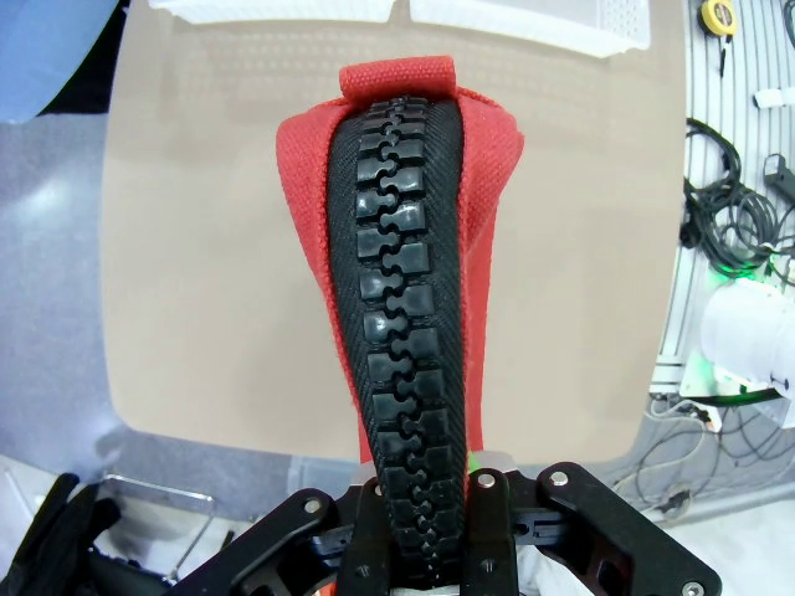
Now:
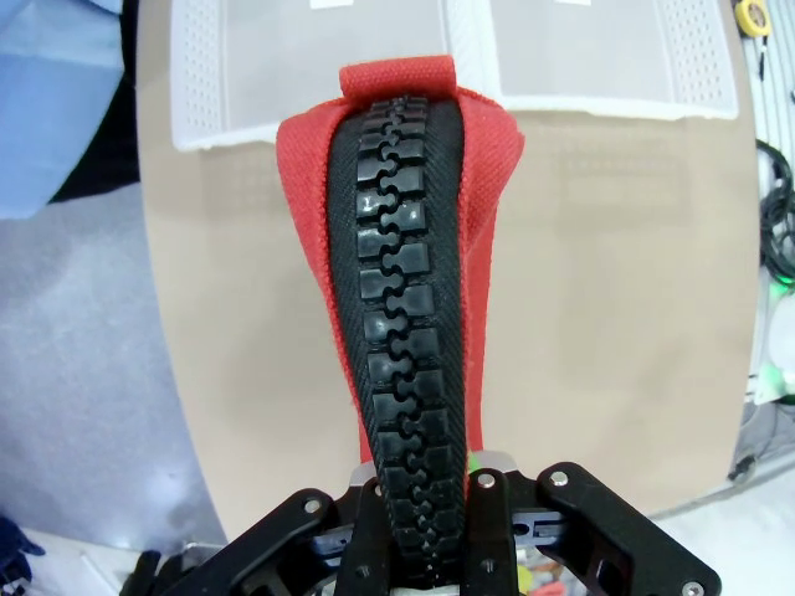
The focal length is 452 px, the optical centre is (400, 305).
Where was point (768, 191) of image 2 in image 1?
[714, 180]
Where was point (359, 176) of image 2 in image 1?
on the gripper
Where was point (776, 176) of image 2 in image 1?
[725, 168]
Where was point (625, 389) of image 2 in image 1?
[517, 305]
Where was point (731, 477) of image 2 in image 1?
[661, 509]
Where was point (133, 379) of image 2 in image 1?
[87, 296]
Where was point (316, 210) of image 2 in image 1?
on the gripper
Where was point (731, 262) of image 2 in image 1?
[646, 205]
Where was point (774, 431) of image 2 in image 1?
[714, 471]
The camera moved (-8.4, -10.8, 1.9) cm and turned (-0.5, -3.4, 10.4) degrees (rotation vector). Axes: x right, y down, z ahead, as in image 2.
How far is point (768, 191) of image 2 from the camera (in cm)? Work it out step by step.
Same point in image 1: (714, 180)
Lens distortion: too large to triangulate
Depth ≈ 48.9 cm
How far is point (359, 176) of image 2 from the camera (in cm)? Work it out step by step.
Same point in image 1: it moves with the camera, so can't triangulate
Depth ≈ 7.8 cm
